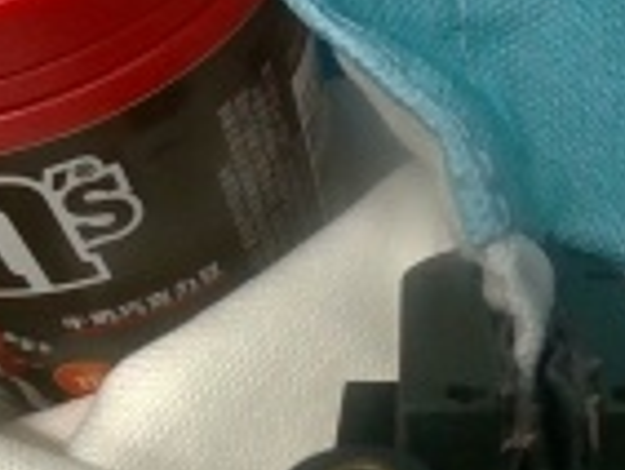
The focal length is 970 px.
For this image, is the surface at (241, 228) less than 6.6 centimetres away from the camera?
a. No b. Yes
a
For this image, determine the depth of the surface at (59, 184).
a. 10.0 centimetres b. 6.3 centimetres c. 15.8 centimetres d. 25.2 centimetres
a
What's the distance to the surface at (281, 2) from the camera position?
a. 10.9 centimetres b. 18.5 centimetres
a
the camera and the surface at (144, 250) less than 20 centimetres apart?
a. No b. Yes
b
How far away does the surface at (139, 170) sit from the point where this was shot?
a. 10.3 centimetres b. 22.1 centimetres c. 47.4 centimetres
a
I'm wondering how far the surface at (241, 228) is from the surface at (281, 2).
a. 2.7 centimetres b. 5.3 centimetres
a
